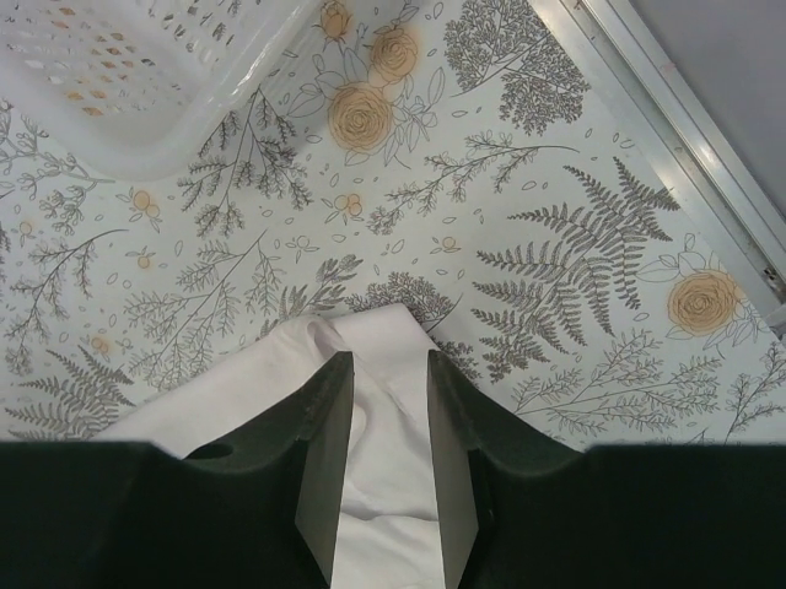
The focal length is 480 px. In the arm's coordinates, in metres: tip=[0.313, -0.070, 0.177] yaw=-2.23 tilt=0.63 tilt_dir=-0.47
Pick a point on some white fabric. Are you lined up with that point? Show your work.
White fabric: pixel (388, 533)
Where the gripper would land, going straight down: (426, 264)
Offset right in the picture ≈ -0.025 m
Offset up in the picture ≈ -0.210 m
Picture right, in the arm's axes = (cos(yaw), sin(yaw)) = (cos(-2.23), sin(-2.23)) = (-0.612, -0.790)
Picture up, in the arm's axes = (-sin(yaw), cos(yaw)) = (0.790, -0.612)
Move = offset right × picture right + offset up × picture up = -0.025 × (-0.612, -0.790) + (-0.210) × (0.790, -0.612) = (-0.151, 0.148) m
Goal = tip + move = (0.313, -0.070) + (-0.151, 0.148) = (0.162, 0.078) m
Distance to move = √((-0.151)² + 0.148²) = 0.211 m
Lined up (within 0.02 m)? 0.211 ≥ 0.02, so no
